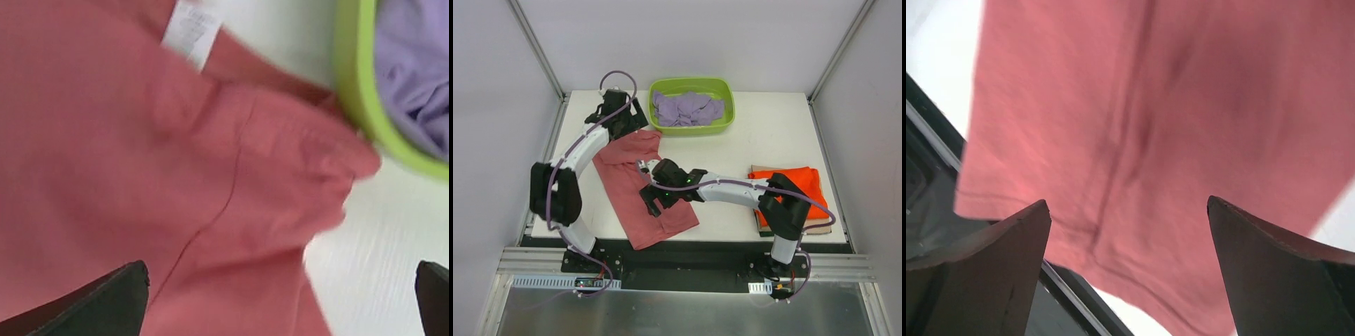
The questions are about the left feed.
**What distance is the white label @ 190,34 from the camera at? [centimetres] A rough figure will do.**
That's 25 centimetres.

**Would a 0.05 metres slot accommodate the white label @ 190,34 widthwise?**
yes

